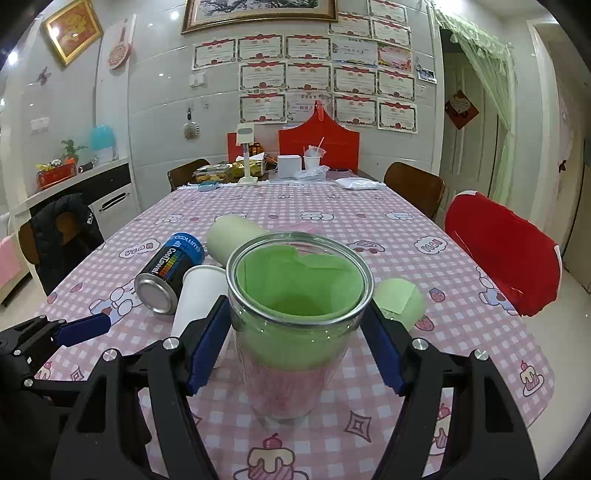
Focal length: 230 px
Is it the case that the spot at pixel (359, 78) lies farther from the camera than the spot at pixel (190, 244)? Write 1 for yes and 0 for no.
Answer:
1
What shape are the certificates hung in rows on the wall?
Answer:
Rectangular
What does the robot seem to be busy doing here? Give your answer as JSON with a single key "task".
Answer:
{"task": "handling cups on a table, with a clear cup between the gripper's jaws"}
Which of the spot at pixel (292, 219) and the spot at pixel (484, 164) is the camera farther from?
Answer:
Of the spot at pixel (292, 219) and the spot at pixel (484, 164), the one farther from the camera is the spot at pixel (484, 164).
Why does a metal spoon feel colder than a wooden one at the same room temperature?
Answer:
Metal conducts heat away from your hand faster than wood does.
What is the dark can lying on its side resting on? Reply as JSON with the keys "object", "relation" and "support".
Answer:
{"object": "dark can", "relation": "on", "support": "table with a checked tablecloth"}
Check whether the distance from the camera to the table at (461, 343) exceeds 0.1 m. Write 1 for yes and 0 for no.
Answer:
1
